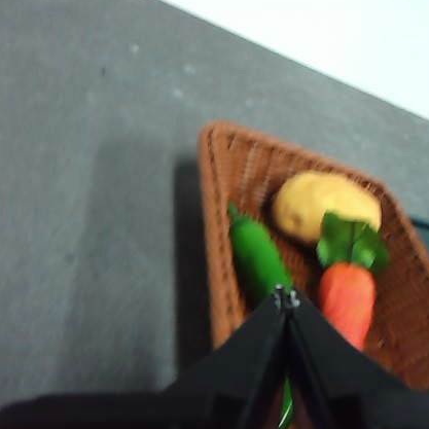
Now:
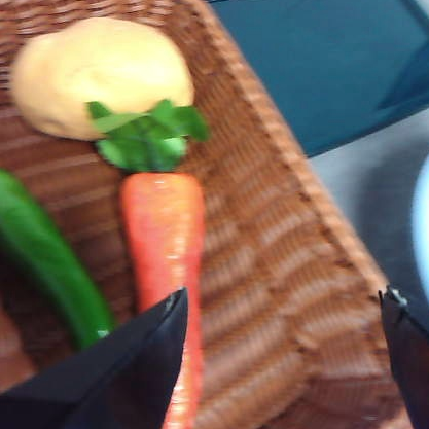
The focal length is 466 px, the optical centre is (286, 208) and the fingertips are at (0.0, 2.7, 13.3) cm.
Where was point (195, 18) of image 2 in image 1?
[390, 203]
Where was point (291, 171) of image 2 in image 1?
out of view
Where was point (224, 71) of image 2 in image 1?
[402, 236]
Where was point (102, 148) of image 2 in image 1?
[318, 247]
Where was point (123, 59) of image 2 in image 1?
[354, 196]
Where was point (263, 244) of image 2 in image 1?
[409, 362]
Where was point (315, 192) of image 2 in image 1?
out of view
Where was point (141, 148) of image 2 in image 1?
[345, 252]
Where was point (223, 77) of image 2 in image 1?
[399, 240]
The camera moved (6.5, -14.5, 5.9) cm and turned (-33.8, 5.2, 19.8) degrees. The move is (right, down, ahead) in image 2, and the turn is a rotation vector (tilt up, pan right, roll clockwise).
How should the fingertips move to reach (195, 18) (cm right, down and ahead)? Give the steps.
Same point in image 1: (390, 203)
Lens distortion: small
Corrected for the turn = (390, 203) rotated by (33.8, -5.2, -19.8) degrees = (300, -141)
Disparity in y = -141 - 18 = -159 px
Pixels from centre = -141 - 208 = -349 px
Depth = (focal length × move down - pixels from centre × move ahead) / disparity = (466 × (-14.5) - (-349) × 5.9) / (-159) = (-6757 - (-2059.1)) / (-159) = -4697.9 / (-159) = 29.5 cm
Right of the camera = (x - centre x) × depth / focal length = (195 - 286) × 29.5 / 466 = -5.8 cm
Down from the camera = (y - centre y) × depth / focal length = (18 - 208) × 29.5 / 466 = -12.0 cm
Offset = (right, down, depth) - fingertips = (-5.8, -12.0, 29.5) - (0.0, 2.7, 13.3) = (-5.8, -14.7, 16.2) cm
Would closing now pinch that exact spot? no
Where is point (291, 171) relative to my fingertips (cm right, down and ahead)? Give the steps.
Same point in image 1: out of view, so can't triangulate
Depth ≈ 26.5 cm
Right of the camera = (x - centre x) × depth / focal length = (291 - 286) × 26.5 / 466 = 0.3 cm
Down from the camera = (y - centre y) × depth / focal length = (171 - 208) × 26.5 / 466 = -2.1 cm
Offset = (right, down, depth) - fingertips = (0.3, -2.1, 26.5) - (0.0, 2.7, 13.3) = (0.3, -4.8, 13.2) cm
Would closing now pinch that exact spot? no
